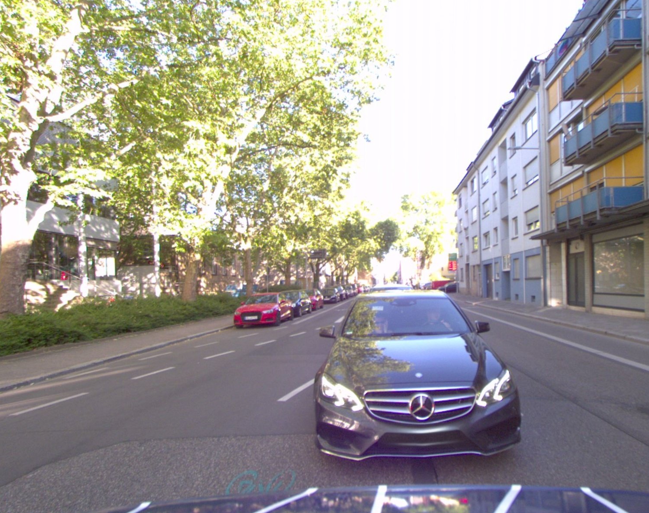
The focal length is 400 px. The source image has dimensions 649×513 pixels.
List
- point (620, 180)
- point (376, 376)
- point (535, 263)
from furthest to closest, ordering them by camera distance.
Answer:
point (535, 263)
point (620, 180)
point (376, 376)

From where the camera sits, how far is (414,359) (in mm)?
3827

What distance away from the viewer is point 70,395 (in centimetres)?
743

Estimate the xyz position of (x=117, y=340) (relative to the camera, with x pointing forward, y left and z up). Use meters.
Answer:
(13.65, 6.42, -2.74)

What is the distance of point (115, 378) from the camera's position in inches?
343

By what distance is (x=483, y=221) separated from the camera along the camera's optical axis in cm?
3403

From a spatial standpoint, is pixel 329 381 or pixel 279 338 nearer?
pixel 329 381

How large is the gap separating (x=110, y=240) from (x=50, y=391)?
28.5 m

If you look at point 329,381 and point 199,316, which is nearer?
point 329,381

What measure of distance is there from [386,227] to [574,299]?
125 ft

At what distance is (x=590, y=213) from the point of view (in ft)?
42.0

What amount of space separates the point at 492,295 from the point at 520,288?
6857mm

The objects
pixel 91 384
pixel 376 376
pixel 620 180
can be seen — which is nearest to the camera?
pixel 376 376

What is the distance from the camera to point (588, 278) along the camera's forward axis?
607 inches

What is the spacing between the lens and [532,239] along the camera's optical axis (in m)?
19.5

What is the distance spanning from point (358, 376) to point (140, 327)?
43.8 ft

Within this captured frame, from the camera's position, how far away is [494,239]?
30.4 meters

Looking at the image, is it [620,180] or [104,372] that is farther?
[620,180]

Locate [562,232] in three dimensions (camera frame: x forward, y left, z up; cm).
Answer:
(1549, -1017, 105)

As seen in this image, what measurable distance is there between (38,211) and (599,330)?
16.7 metres

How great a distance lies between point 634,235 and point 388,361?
13773 mm

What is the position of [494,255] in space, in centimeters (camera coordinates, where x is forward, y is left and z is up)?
(3024, -1396, 7)

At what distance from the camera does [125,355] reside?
444 inches
